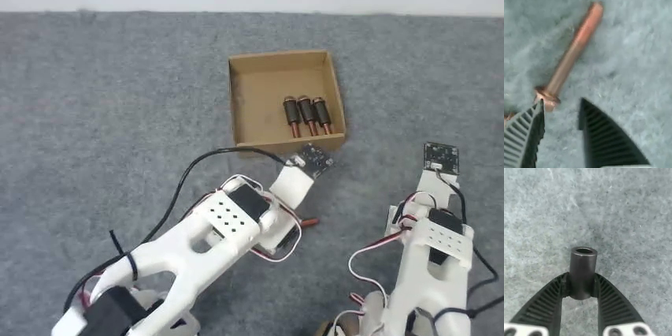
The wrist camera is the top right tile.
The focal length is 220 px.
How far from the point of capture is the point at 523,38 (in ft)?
0.440

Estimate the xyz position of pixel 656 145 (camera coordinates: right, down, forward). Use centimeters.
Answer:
(4.9, 4.4, 16.4)

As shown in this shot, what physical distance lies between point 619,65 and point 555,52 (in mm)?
42

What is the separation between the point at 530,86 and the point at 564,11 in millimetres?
53

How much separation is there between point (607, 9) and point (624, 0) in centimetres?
1.0

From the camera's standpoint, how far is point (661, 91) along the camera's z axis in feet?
0.492

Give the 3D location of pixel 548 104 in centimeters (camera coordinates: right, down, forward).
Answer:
(-2.6, 1.4, 14.3)

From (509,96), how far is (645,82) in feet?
0.301

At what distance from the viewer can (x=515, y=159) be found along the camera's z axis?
0.083 metres

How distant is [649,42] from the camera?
0.139 meters

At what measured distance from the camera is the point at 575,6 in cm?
12.9

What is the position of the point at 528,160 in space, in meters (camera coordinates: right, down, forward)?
(-0.025, 0.032, 0.091)

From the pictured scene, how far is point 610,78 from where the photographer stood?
14.5 centimetres

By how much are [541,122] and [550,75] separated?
39mm

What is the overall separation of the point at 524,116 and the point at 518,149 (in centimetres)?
2.4

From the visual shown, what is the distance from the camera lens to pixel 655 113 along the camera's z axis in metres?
0.155

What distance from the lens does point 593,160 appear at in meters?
0.086

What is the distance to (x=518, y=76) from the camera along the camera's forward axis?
14.2 centimetres
